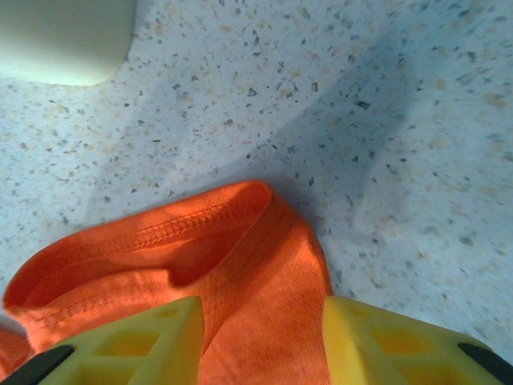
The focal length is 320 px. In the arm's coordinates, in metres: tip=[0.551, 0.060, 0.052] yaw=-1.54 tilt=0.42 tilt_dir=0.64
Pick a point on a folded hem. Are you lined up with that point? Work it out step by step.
Folded hem: pixel (241, 241)
Going straight down, the gripper lands at: (280, 277)
Offset right in the image ~ -0.009 m
Offset up in the image ~ 0.017 m
Image right, in the arm's axes = (cos(yaw), sin(yaw)) = (cos(-1.54), sin(-1.54)) = (0.031, -1.000)
Image up, in the arm's axes = (-sin(yaw), cos(yaw)) = (1.000, 0.031)
Move = offset right * image right + offset up * image up = -0.009 * (0.031, -1.000) + 0.017 * (1.000, 0.031) = (0.017, 0.010) m
Goal = tip + move = (0.551, 0.060) + (0.017, 0.010) = (0.568, 0.070) m
Length of the move = sqrt(0.017**2 + 0.010**2) = 0.01972 m
Lined up (within 0.02 m)? 0.01972 < 0.02, so yes
